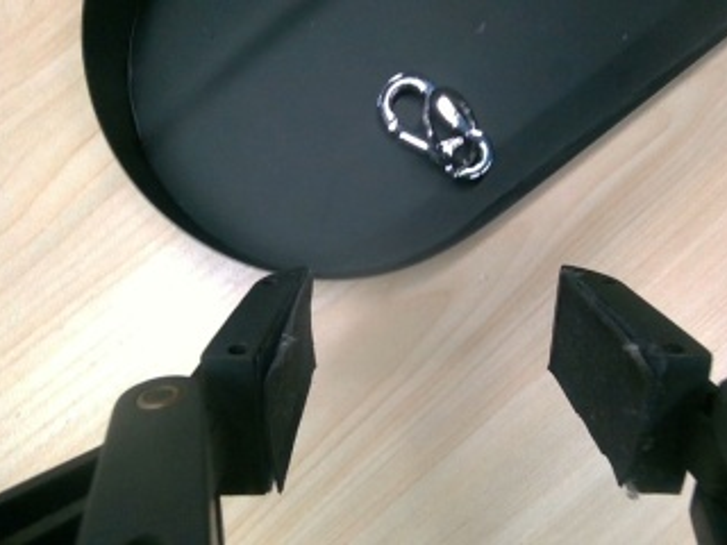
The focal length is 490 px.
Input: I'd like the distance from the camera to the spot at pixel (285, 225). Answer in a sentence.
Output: The scene depth at the spot at pixel (285, 225) is 18.5 centimeters.
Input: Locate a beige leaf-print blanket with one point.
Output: This photo doesn't show any beige leaf-print blanket.
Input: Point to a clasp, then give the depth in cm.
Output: (435, 126), 18.5 centimeters
